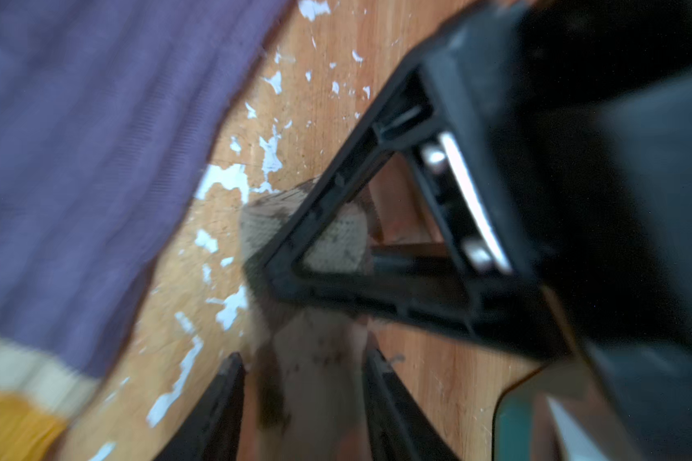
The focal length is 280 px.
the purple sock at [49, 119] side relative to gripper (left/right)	left
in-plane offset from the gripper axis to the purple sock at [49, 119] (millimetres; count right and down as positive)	-75, -73
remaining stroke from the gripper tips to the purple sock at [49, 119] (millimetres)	23
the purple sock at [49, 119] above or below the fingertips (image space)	above
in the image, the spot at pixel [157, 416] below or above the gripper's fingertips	below
